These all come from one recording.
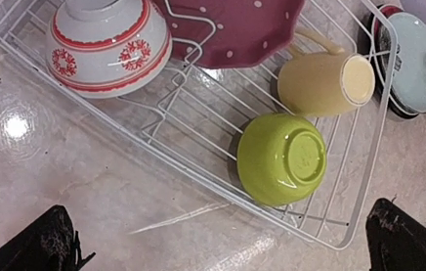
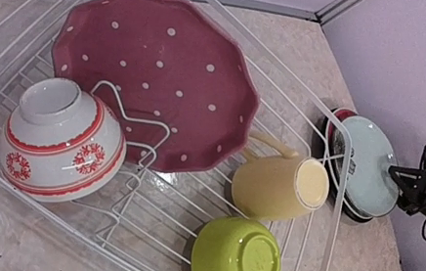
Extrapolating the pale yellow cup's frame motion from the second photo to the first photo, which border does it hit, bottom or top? top
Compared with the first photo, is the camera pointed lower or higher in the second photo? higher
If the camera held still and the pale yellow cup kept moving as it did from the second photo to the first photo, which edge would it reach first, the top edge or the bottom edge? the top edge
